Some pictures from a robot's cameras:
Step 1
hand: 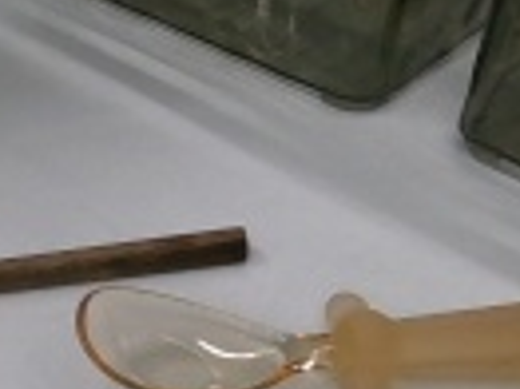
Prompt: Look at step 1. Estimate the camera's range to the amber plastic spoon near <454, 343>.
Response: about 17.2 cm

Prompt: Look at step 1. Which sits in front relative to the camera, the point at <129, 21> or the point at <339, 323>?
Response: the point at <339, 323>

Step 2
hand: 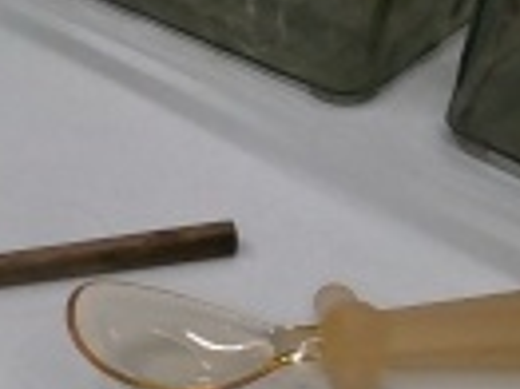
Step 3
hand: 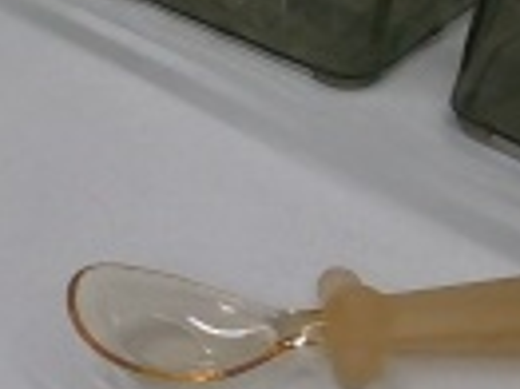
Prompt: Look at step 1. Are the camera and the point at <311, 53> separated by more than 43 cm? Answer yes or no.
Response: no

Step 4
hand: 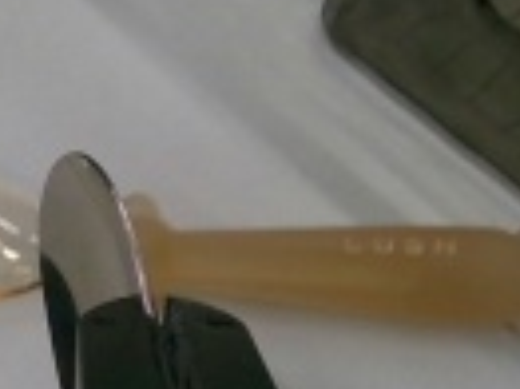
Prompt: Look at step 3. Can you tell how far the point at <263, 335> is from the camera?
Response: about 17.4 cm

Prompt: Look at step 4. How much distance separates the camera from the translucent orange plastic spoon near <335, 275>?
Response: about 16.6 cm

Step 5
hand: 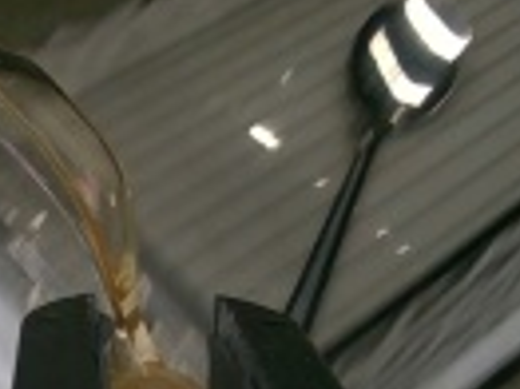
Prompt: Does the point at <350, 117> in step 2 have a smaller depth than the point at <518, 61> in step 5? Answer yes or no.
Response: yes

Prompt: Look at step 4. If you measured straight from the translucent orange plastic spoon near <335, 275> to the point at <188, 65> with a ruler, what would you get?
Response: about 6.8 cm

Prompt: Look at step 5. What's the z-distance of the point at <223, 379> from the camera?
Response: about 9.2 cm

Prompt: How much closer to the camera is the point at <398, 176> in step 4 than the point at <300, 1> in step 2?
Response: 4.1 cm

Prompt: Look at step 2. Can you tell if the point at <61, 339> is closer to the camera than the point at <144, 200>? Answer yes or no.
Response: yes

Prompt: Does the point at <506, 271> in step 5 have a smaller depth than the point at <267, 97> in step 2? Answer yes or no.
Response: yes

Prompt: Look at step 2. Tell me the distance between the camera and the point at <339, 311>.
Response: about 17.6 cm

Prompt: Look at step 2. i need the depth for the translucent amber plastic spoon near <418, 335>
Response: about 17.3 cm

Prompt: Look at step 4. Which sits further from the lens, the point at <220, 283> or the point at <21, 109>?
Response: the point at <21, 109>

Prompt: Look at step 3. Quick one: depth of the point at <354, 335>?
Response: about 16.9 cm

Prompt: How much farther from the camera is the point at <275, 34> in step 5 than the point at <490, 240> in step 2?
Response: 13.0 cm

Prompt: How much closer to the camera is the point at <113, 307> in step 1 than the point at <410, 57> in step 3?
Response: 6.9 cm

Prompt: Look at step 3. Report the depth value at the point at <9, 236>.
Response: about 19.5 cm

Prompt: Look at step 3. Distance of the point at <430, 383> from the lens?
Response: about 17.0 cm

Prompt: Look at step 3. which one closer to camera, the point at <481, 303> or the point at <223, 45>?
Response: the point at <481, 303>

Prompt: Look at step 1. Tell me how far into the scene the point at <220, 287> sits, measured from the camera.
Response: about 19.2 cm

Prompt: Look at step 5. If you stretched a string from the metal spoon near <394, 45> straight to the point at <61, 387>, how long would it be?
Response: about 25.5 cm

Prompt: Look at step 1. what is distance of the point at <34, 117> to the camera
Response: about 24.0 cm

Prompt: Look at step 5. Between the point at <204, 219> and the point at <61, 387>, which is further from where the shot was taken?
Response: the point at <204, 219>

